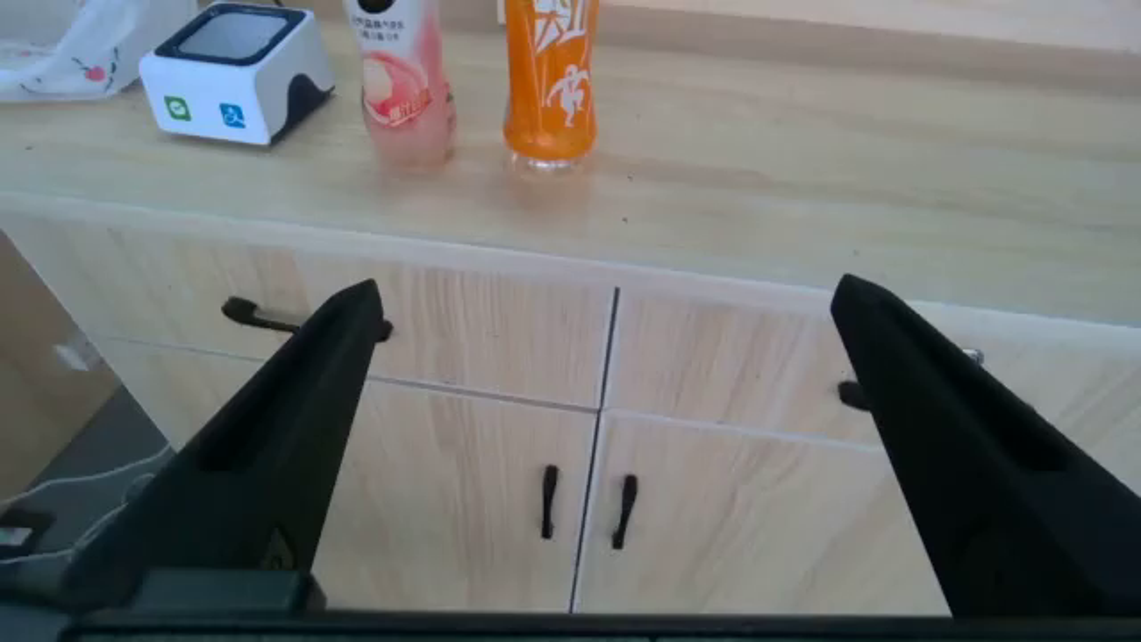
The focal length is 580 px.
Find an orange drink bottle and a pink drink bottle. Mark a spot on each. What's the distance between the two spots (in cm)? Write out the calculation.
Orange drink bottle: pixel (548, 81), depth ≈ 37.9 cm
Pink drink bottle: pixel (402, 81), depth ≈ 38.4 cm
Offset in the image plane ≈ 9.7 cm
Depth offset = 38.4 - 37.9 = 0.5 cm
Total distance = √(offset in the image plane² + depth offset²) = √(9.7² + 0.5²) = 9.7 cm
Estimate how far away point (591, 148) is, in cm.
46.1
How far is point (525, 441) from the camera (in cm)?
52.3
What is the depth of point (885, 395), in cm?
10.3
